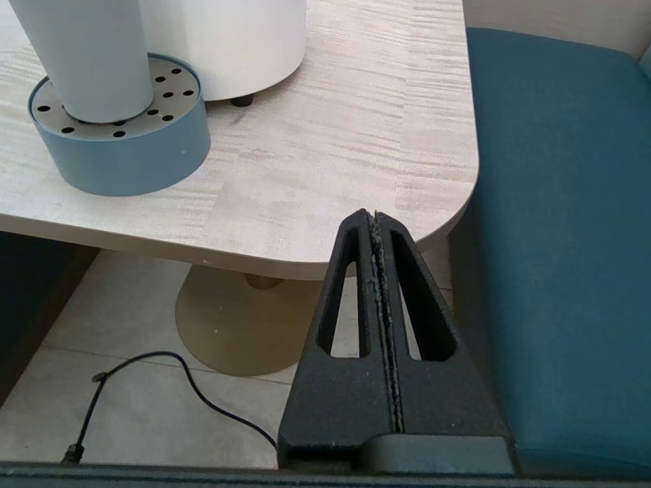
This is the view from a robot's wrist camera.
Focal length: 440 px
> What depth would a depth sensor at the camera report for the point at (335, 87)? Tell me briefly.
0.438 metres or so.
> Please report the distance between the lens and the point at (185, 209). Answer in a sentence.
I'd say 0.317 metres.
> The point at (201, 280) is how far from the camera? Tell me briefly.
1.113 metres from the camera.
